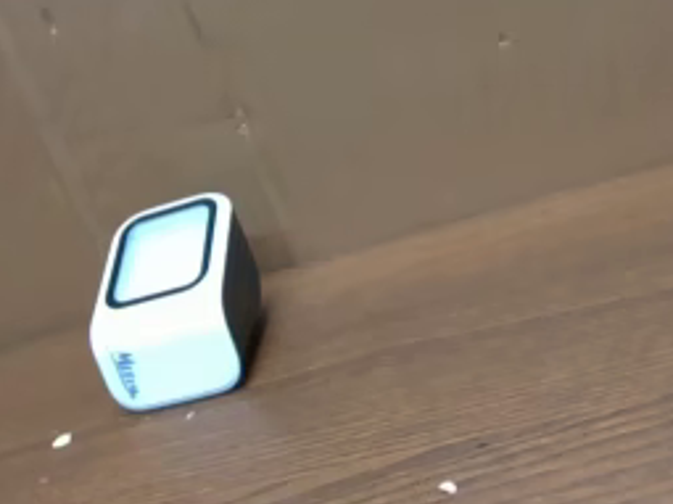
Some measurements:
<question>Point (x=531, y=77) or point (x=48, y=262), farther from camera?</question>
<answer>point (x=48, y=262)</answer>
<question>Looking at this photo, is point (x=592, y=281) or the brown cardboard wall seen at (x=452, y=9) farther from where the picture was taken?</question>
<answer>the brown cardboard wall seen at (x=452, y=9)</answer>
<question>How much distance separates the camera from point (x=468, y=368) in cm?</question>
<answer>45.9 cm</answer>
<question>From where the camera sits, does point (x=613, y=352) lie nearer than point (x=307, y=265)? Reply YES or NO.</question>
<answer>YES</answer>
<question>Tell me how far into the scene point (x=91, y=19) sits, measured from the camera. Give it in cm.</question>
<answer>60.7 cm</answer>
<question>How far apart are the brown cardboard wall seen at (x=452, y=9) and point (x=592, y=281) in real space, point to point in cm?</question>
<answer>20.8 cm</answer>
